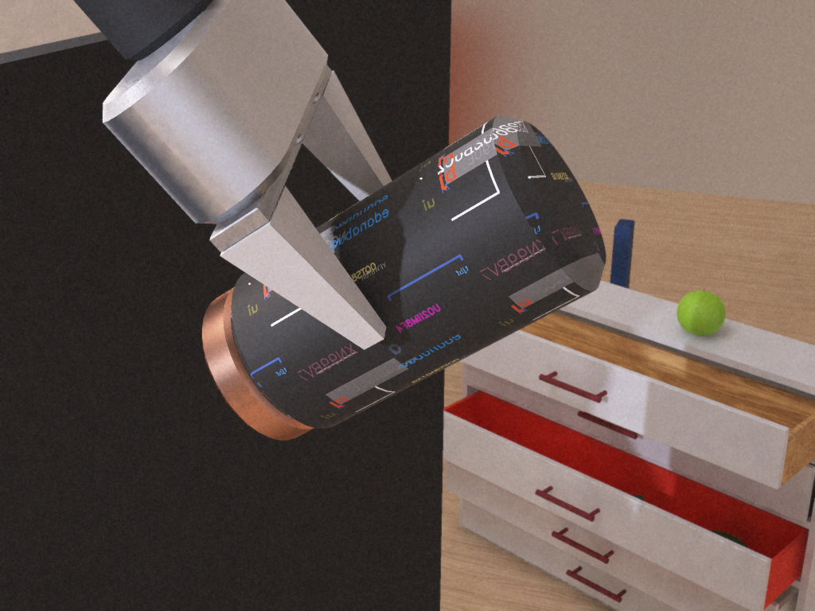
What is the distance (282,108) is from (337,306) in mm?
66

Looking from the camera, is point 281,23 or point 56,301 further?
point 56,301

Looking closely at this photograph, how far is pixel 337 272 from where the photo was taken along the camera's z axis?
35.0cm

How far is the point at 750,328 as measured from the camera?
6.224ft

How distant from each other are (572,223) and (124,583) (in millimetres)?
393

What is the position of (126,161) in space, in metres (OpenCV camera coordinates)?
(-0.151, -0.077, 0.571)

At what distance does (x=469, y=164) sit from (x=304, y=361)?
93 millimetres

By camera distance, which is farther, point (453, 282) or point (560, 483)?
point (560, 483)

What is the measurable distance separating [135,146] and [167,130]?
1.3cm

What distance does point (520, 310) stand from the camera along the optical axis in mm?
366

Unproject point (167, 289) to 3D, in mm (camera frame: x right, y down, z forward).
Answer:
(-141, -9, 627)

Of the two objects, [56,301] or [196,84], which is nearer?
[196,84]

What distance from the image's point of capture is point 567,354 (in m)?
1.847

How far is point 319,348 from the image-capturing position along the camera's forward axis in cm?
38.1

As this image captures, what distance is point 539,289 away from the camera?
1.173 feet

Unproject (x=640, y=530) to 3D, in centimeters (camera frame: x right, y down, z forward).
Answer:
(40.3, 38.9, 184.7)

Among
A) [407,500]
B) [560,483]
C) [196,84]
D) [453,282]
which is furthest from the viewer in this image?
[560,483]

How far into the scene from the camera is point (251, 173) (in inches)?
12.65

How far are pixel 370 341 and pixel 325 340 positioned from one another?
0.023 m

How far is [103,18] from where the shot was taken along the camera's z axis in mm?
336

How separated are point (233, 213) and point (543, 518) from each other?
1.850 m

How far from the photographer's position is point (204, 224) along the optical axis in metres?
0.657

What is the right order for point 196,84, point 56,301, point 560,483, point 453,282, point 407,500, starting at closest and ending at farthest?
point 196,84 → point 453,282 → point 56,301 → point 407,500 → point 560,483
